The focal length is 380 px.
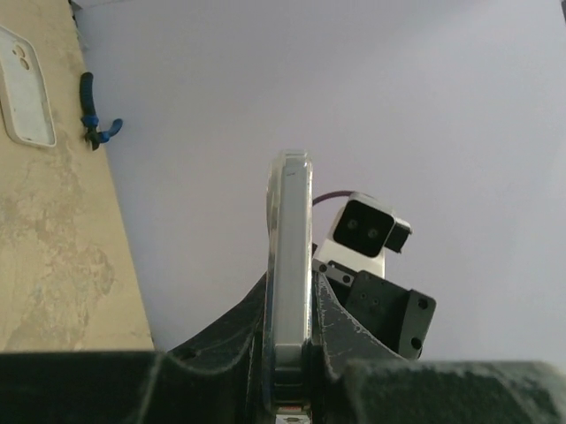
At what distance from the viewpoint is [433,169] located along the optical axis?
742mm

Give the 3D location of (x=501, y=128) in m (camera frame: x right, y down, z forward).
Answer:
(0.442, -0.169, 0.727)

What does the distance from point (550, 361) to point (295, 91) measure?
0.768 m

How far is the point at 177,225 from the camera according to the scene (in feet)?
2.581

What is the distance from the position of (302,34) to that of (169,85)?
285mm

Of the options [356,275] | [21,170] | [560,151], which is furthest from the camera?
[560,151]

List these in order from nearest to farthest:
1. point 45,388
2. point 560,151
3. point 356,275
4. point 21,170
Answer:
1. point 45,388
2. point 356,275
3. point 21,170
4. point 560,151

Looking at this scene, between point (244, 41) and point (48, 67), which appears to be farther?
point (244, 41)

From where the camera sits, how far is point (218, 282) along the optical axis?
78.4 cm

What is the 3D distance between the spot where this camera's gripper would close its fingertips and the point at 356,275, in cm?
15.2

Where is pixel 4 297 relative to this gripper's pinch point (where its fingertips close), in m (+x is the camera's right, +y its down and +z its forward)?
(-0.305, 0.067, 0.287)

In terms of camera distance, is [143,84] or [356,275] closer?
[356,275]

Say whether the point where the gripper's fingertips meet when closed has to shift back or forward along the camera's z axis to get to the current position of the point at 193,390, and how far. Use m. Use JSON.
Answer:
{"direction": "back", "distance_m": 0.108}

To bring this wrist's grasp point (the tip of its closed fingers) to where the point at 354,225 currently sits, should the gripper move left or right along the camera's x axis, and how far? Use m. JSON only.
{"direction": "right", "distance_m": 0.053}

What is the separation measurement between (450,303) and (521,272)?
159 millimetres

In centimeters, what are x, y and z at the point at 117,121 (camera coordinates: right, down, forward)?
(-32.2, -17.7, 77.4)

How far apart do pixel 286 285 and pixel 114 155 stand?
787 millimetres

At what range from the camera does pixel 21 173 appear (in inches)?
19.85

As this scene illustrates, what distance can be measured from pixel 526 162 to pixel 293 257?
2.646 ft

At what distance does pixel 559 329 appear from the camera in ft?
2.398

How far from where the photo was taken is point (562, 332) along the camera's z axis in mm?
731

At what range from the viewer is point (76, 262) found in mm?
570

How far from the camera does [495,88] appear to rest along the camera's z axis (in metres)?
0.726

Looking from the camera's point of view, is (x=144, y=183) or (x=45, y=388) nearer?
(x=45, y=388)

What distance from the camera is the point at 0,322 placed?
0.423 meters

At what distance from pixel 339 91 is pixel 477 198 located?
353mm

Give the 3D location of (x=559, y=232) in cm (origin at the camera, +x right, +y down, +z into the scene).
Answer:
(56.7, 4.2, 72.4)
